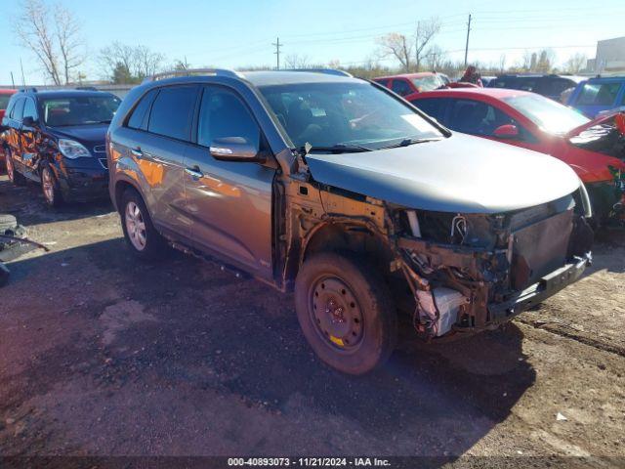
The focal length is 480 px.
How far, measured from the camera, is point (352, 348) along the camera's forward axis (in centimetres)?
320

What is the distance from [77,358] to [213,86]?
2423 millimetres

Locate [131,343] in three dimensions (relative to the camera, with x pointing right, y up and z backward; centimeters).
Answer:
(-142, -85, -380)

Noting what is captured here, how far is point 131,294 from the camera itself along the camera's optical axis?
4.74m

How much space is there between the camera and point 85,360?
141 inches

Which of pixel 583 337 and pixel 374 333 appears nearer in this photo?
pixel 374 333

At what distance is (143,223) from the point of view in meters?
5.35

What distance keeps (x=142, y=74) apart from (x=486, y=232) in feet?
159

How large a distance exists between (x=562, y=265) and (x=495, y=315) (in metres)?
0.96

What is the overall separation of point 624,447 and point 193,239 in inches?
139

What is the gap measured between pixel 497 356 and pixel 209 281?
2851 mm

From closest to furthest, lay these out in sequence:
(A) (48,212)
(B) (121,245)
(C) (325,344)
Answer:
1. (C) (325,344)
2. (B) (121,245)
3. (A) (48,212)

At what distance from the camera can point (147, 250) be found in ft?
17.7

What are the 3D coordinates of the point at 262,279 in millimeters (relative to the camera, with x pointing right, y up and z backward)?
(-398, -359, -3828)

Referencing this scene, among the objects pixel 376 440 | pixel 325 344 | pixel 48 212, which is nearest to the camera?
pixel 376 440

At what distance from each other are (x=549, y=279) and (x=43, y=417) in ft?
10.6

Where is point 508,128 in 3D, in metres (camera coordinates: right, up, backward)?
(2.28, 1.24, -5.64)

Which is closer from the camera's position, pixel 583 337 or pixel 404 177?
pixel 404 177

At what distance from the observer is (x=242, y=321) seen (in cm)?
411

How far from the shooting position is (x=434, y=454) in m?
2.58

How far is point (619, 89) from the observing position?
387 inches

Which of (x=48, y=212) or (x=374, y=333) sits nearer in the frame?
(x=374, y=333)

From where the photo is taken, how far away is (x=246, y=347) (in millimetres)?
3701
